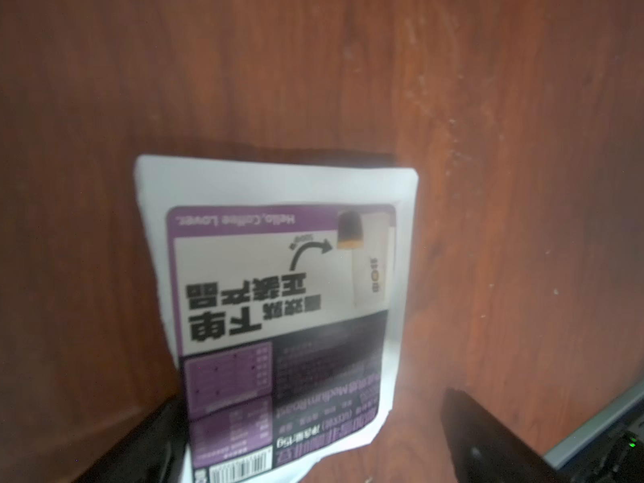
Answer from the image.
How far from the camera would you say the spot at pixel (312, 252) is? (Unit: centimeters) Just the number.
9.3
How far away does the spot at pixel (66, 201) sit from the point where this was shot? (Unit: centimeters) Just the number.
6.9
Which is farther from the spot the photo was taken from, the spot at pixel (236, 285) or the spot at pixel (535, 279)?
spot at pixel (535, 279)
how far is the loose purple coffee pouch at (281, 292) from the spot at pixel (535, 279) in real life
(Unit: centimeters) Just the number.
17.2
Depth estimate for the loose purple coffee pouch at (281, 292), please. (Unit: centimeters) Just the number.
8.9
Need depth of the spot at pixel (572, 448) from the camera. (Unit: centimeters) Just the number.
25.9
how far is it the spot at pixel (329, 159) to the spot at pixel (14, 437)
(Unit: centimeters) Just the number.
12.2
